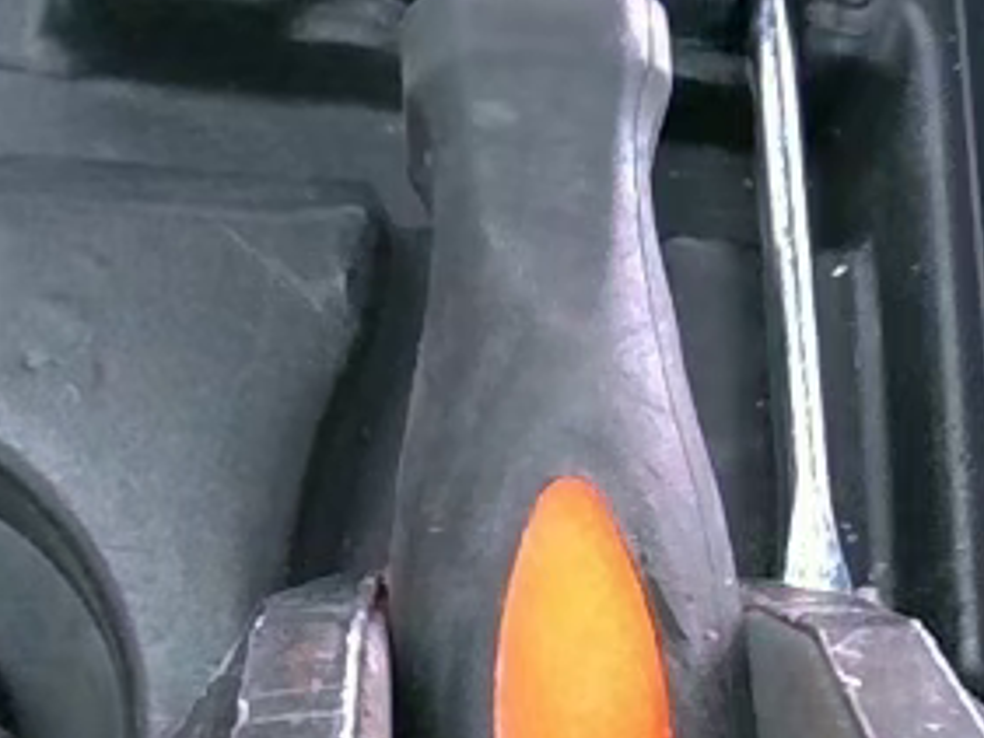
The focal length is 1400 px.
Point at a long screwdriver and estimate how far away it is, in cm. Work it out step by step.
Pixel: (544, 449)
Endpoints: (412, 404), (688, 401)
Size in the image = √((688 - 412)² + (404 - 401)²) = 276 px
Physical size ≈ 1.8 cm
Distance from the camera = focal length · physical size / size in the image = 1400 · 1.8 / 276 = 9.1 cm
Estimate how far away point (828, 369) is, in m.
0.13
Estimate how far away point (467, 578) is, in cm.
8.4
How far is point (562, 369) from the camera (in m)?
0.09
